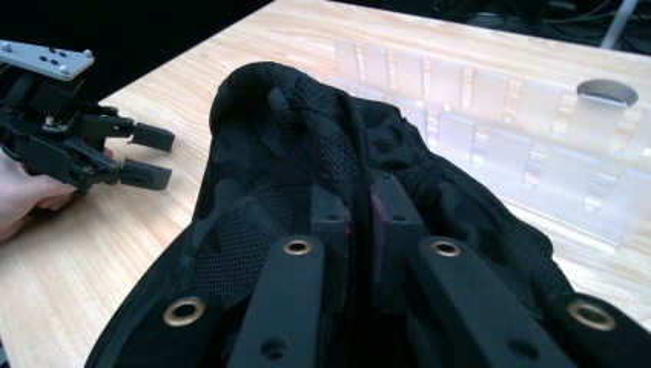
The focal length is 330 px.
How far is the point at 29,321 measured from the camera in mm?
266

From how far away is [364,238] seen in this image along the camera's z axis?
0.302 feet

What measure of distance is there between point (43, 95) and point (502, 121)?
0.378m

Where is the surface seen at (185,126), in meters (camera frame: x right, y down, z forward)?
(-0.171, -0.072, 0.410)

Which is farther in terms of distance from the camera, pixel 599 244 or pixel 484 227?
pixel 599 244

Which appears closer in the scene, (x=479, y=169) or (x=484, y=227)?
(x=484, y=227)

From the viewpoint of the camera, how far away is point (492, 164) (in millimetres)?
246

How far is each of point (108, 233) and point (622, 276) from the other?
410 mm

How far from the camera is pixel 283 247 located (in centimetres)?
7.2

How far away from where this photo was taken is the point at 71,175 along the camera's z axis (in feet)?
0.890

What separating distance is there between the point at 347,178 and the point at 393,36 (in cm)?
43.9

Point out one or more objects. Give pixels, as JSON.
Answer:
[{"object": "mesh cap", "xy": [307, 154]}]

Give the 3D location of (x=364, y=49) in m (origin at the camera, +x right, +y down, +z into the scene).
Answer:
(0.041, -0.137, 0.336)

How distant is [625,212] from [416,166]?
0.168 meters

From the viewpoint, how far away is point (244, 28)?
0.572 m

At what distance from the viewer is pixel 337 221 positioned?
0.081 m

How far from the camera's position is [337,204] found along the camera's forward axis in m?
0.089

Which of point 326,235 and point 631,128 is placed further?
point 631,128
